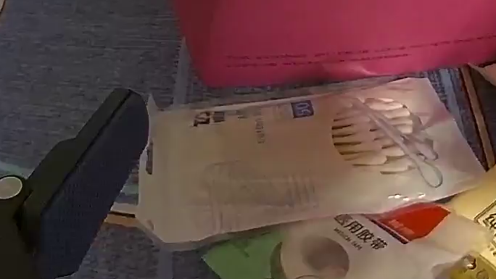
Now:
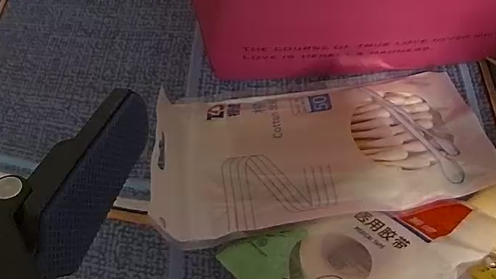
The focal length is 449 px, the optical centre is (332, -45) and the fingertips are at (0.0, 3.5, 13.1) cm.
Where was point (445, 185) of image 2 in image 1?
[423, 189]
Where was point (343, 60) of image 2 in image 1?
[324, 67]
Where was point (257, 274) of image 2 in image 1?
[240, 274]
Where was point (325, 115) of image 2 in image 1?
[307, 121]
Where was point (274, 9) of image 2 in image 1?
[255, 18]
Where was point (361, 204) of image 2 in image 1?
[341, 207]
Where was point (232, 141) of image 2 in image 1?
[216, 147]
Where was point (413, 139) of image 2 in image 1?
[392, 144]
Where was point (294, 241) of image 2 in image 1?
[275, 243]
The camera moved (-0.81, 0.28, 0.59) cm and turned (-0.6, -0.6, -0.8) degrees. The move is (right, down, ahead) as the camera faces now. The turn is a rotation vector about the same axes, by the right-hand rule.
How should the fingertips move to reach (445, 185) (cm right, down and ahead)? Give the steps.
Match in image 1: (423, 189)
Lens distortion: too large to triangulate
Estimated depth: about 17.0 cm
Right of the camera: about 4.9 cm
Down from the camera: about 9.9 cm
Offset = (right, down, depth) - fingertips = (4.9, 9.9, 17.0) - (0.0, 3.5, 13.1) = (4.9, 6.4, 3.9) cm
Would the fingertips close on that exact spot? no
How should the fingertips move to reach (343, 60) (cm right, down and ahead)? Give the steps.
Match in image 1: (324, 67)
Lens distortion: small
Without the rotation = (324, 67) rotated by (0.6, 0.6, 0.8) degrees = (327, 62)
Disparity in x = 327 - 343 = -16 px
Pixels from centre = 327 - 332 = -5 px
Depth = (focal length * move right - pixels from centre * move ahead) / disparity = (449 * (-0.81) - (-5) * 0.59) / (-16) = (-363.69 - (-2.95)) / (-16) = -360.74 / (-16) = 22.5 cm
Right of the camera = (x - centre x) * depth / focal length = (343 - 332) * 22.5 / 449 = 0.6 cm
Down from the camera = (y - centre y) * depth / focal length = (60 - (-45)) * 22.5 / 449 = 5.3 cm
Offset = (right, down, depth) - fingertips = (0.6, 5.3, 22.5) - (0.0, 3.5, 13.1) = (0.6, 1.8, 9.4) cm
Would the fingertips close on that exact spot? no
